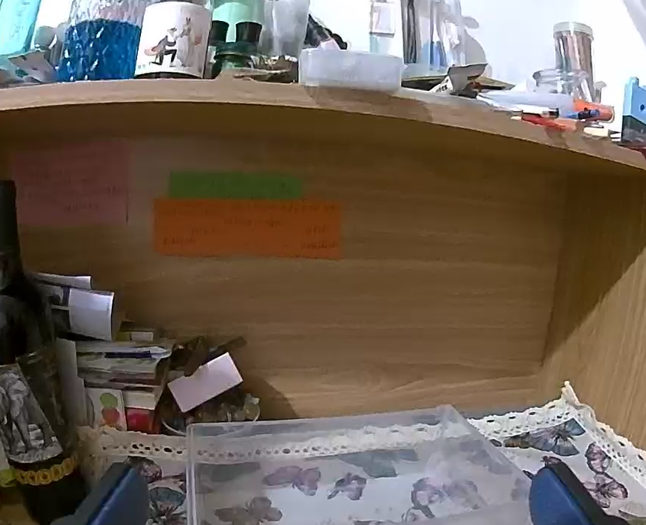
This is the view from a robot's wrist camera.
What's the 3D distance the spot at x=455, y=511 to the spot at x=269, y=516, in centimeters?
17.0 centimeters.
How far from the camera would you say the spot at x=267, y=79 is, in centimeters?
27.8 centimeters.
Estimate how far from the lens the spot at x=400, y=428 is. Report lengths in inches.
16.6 inches.
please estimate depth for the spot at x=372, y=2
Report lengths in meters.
0.443 meters.
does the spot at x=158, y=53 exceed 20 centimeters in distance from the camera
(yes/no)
Yes.
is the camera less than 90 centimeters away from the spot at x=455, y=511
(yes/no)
Yes.
